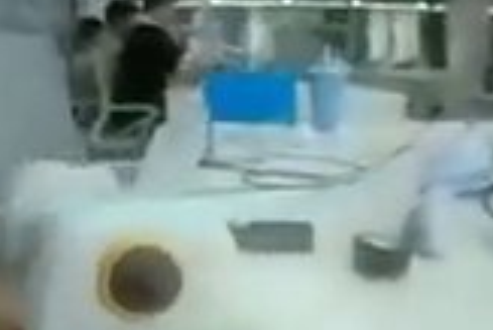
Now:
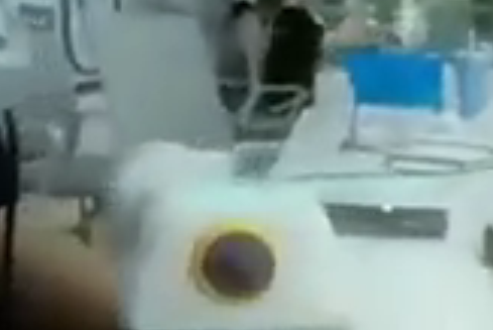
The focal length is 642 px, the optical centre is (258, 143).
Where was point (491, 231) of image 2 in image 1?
[359, 242]
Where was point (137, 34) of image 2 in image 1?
out of view
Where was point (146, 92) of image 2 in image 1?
[1, 112]
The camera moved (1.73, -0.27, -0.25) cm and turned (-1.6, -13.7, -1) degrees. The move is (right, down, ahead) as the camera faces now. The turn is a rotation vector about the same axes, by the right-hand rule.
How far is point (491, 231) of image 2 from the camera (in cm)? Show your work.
Match in image 1: (359, 242)
Lens distortion: too large to triangulate
Depth by eye ≈ 52.8 cm
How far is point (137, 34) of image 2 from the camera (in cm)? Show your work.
Match in image 1: out of view, so can't triangulate
Depth by eye ≈ 136.2 cm
